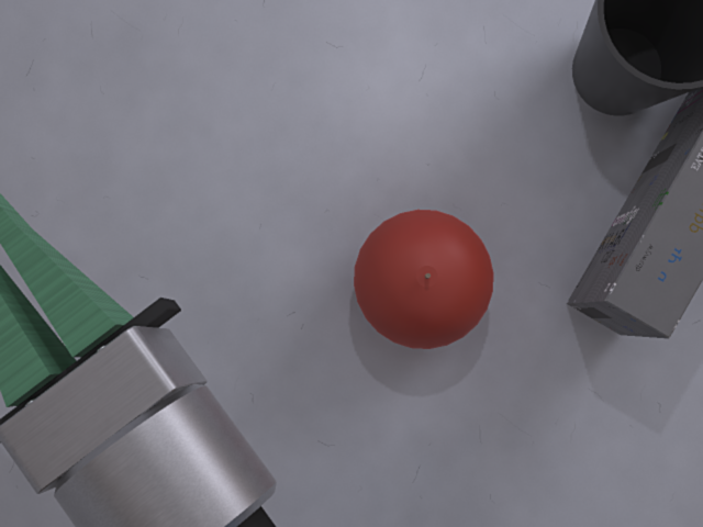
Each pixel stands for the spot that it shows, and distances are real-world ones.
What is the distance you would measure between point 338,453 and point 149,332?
220 mm

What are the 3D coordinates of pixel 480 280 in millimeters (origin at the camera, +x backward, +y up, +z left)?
(-480, -9, -70)

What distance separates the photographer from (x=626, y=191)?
544 millimetres

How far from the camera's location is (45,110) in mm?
555

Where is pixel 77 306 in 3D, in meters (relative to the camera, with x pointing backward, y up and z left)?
(-0.348, -0.017, 0.108)

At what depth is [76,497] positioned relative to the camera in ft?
1.077

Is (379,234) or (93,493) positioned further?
(379,234)

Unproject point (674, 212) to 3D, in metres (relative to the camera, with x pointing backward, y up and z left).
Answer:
(-0.452, 0.026, -0.165)

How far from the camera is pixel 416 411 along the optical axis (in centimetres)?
53.9

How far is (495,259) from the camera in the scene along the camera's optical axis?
0.543 metres

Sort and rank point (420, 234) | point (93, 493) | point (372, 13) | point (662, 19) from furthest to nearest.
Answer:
point (372, 13) → point (662, 19) → point (420, 234) → point (93, 493)

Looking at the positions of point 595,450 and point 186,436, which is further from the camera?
point 595,450

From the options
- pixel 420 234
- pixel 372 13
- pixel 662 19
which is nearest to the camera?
pixel 420 234

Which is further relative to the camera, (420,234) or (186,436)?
(420,234)

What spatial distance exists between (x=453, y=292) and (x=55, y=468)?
225mm

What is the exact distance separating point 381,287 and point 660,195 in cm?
15.3

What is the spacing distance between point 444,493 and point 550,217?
18.0 centimetres

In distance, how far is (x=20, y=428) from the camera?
13.07 inches

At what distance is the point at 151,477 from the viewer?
0.322 m

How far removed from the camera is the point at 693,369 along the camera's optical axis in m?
0.536

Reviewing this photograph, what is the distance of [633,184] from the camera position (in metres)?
0.544

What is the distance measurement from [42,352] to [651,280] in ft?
0.964

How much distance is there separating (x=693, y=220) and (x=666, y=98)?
0.068m
